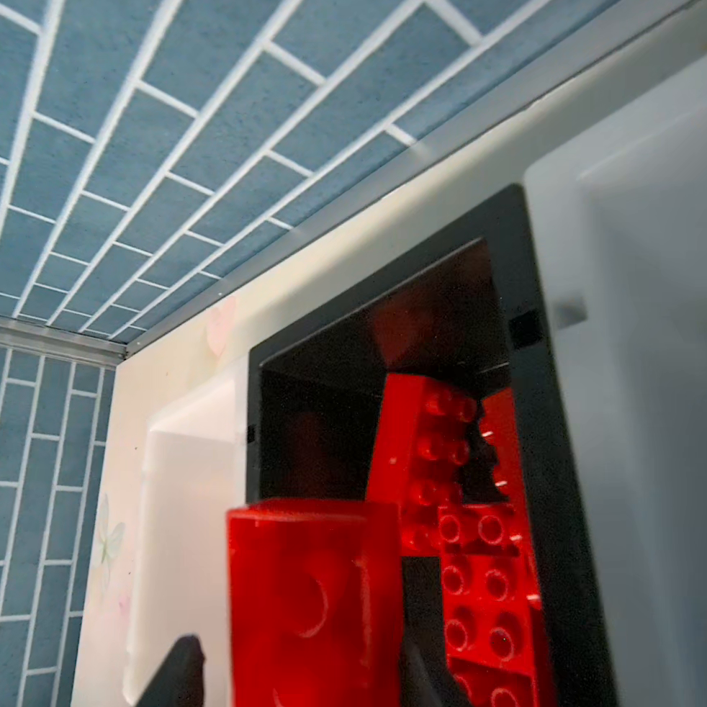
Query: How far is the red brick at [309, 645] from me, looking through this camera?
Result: 83 mm.
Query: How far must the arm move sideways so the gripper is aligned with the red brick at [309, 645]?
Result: 3 mm right.
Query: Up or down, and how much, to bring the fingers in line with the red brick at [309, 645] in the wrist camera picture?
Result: 12 mm up.
